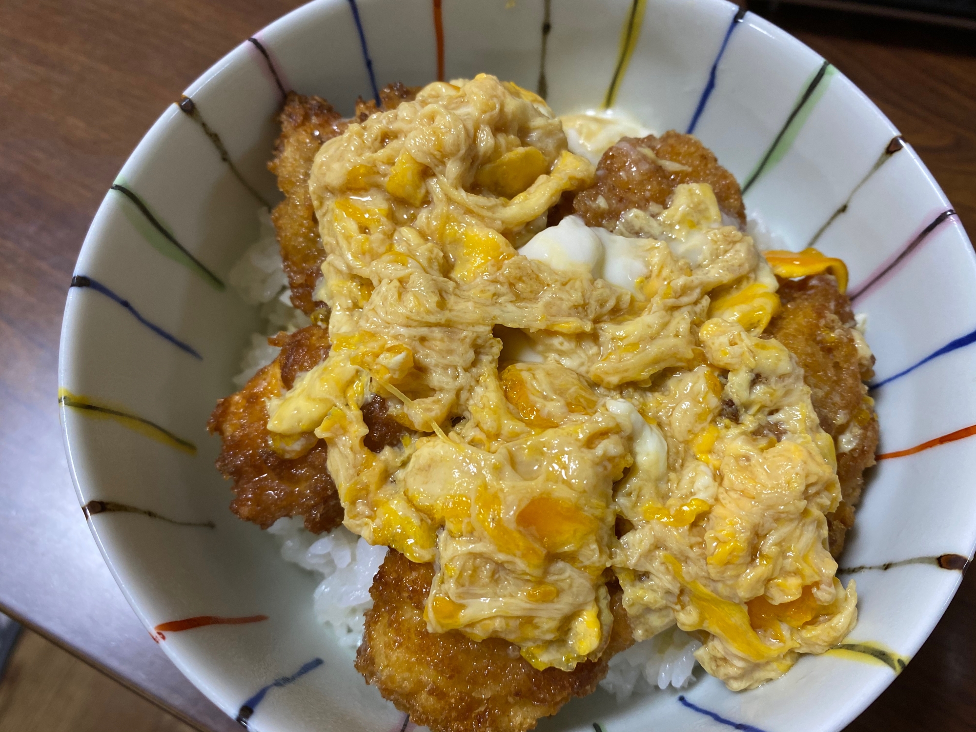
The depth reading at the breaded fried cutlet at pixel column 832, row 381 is 15 cm.
